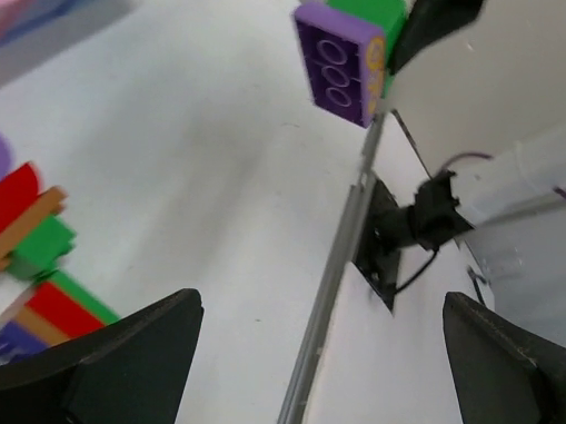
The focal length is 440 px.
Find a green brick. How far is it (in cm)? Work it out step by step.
Pixel: (33, 258)
Edges: (15, 277), (66, 227)
Size in pixels = √((66 − 15)² + (277 − 227)²) = 71 px
True size ≈ 4.0 cm
Depth = focal length × true size ÷ size in pixels = 440 × 4.0 ÷ 71 = 24.8 cm
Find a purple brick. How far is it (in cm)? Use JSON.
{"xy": [341, 46], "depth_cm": 17.1}
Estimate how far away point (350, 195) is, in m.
0.646
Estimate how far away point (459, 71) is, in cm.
77.5
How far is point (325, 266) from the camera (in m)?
0.547
